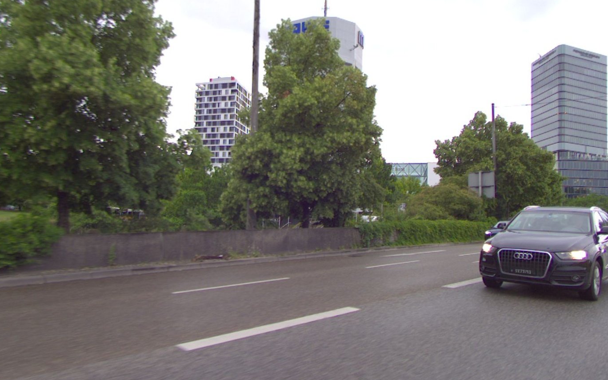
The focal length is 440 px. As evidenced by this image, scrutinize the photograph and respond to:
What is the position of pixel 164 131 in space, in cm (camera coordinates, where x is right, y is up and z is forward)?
(-405, 164, 1248)

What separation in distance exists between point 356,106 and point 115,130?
34.6 feet

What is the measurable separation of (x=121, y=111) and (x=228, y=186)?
939cm

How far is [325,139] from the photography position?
16619mm

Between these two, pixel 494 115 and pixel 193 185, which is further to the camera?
pixel 193 185

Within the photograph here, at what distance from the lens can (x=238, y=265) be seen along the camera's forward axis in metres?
12.6

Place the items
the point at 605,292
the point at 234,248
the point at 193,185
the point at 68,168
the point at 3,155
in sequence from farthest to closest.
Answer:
1. the point at 193,185
2. the point at 234,248
3. the point at 68,168
4. the point at 3,155
5. the point at 605,292

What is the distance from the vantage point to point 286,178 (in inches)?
625

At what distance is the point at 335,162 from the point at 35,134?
10.6m

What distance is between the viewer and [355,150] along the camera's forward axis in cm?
1816

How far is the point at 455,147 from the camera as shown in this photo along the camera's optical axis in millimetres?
43171

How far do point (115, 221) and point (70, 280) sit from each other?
189 inches

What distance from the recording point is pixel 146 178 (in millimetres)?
12559

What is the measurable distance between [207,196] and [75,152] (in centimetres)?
4759

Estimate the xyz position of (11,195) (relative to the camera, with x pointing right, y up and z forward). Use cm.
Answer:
(-963, -18, 1357)

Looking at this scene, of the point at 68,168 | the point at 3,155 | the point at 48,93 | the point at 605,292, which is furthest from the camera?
the point at 68,168

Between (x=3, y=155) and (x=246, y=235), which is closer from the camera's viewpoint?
(x=3, y=155)

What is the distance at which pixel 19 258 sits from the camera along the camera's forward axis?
925 cm

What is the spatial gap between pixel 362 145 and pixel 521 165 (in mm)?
26775

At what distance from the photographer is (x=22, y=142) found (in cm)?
969

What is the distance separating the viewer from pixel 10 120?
978 cm

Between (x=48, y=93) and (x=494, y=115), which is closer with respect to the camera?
(x=48, y=93)

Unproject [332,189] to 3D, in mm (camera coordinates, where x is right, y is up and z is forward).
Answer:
(1045, 33, 16880)
